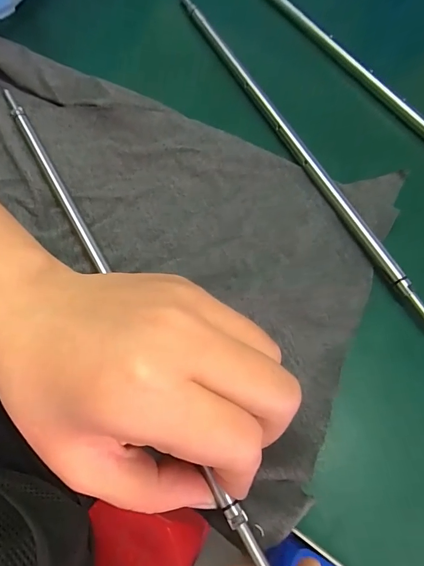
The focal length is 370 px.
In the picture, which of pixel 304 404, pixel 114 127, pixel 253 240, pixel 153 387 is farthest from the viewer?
pixel 114 127

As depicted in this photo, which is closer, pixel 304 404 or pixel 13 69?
pixel 304 404

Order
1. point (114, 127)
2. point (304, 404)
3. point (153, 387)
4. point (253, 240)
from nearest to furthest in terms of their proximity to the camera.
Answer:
1. point (153, 387)
2. point (304, 404)
3. point (253, 240)
4. point (114, 127)

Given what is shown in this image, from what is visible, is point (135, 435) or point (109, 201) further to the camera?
point (109, 201)

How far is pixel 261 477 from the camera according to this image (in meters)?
0.145

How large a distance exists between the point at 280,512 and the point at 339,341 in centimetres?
7.6

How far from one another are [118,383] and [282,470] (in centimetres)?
8.3

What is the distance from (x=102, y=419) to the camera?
9.9 centimetres

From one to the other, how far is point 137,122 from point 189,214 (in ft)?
0.216

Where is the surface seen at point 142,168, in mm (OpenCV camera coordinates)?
(-39, -64, 210)

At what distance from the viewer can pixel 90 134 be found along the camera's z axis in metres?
0.217

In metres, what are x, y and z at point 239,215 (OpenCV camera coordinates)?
(0.015, -0.035, 0.197)

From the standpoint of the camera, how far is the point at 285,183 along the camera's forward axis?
0.207 metres

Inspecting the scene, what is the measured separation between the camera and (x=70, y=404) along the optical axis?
10.4 cm

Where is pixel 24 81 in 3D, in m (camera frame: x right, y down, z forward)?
(-0.114, -0.122, 0.227)

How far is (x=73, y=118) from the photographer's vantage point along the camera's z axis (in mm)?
220

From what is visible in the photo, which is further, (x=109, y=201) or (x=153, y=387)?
(x=109, y=201)

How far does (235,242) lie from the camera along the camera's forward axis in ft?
0.625

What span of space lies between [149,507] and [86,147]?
18.7 centimetres

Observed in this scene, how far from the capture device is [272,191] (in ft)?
0.665

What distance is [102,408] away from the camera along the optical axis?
9.9 centimetres

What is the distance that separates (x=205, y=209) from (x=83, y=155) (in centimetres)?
7.9

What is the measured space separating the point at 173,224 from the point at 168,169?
0.036 m
